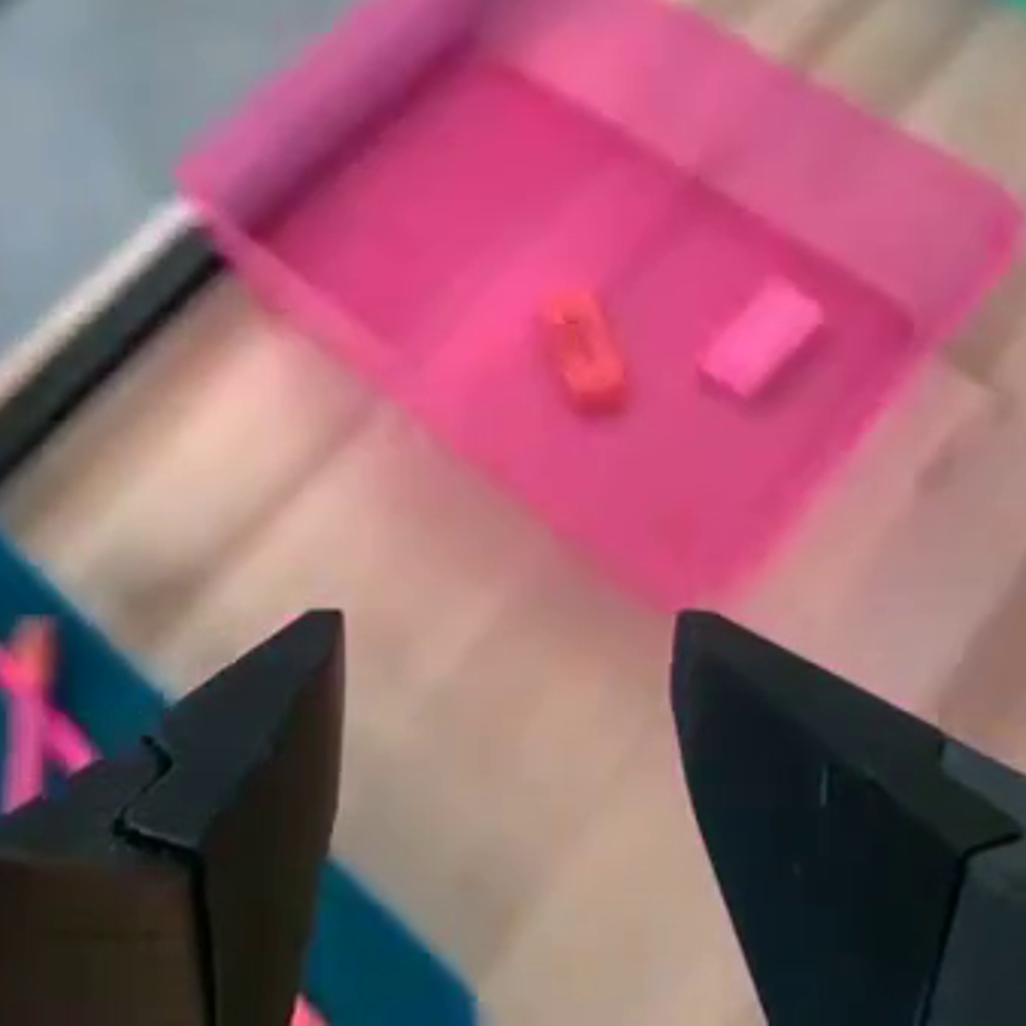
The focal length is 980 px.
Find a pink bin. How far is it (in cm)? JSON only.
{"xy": [528, 143], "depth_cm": 44.2}
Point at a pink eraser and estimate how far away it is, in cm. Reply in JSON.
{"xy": [770, 331], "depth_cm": 39.0}
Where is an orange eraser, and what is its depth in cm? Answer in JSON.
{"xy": [582, 340], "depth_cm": 39.5}
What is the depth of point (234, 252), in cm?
37.9
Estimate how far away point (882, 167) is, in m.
0.37
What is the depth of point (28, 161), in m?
1.65
